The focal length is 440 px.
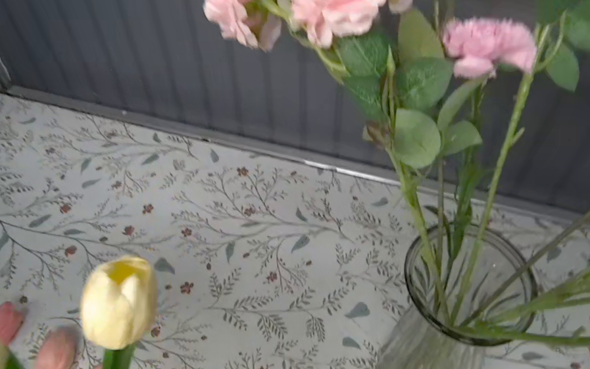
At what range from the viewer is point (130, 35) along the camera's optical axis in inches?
26.90

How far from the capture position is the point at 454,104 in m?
0.266

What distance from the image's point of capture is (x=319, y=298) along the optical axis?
1.825ft

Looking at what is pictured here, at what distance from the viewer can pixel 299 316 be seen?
1.780 feet

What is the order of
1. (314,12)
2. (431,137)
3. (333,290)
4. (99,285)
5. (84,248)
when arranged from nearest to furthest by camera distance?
(99,285) → (314,12) → (431,137) → (333,290) → (84,248)

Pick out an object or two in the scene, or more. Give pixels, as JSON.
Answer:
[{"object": "glass vase", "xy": [437, 356]}]

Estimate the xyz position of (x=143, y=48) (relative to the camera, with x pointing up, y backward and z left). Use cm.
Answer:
(19.5, -69.1, 22.9)

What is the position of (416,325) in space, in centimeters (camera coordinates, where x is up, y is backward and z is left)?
(-11.2, -37.1, -10.4)

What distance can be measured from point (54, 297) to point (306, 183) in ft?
1.169

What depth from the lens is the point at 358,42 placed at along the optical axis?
275 mm

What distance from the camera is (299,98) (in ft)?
2.148

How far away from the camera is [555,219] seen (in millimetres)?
617

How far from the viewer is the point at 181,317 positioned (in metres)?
0.549

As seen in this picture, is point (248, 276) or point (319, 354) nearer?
point (319, 354)

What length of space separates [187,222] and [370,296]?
27.2 cm

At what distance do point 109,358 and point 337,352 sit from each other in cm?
32.0

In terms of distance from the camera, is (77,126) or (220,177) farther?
(77,126)

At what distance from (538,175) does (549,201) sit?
0.167 ft
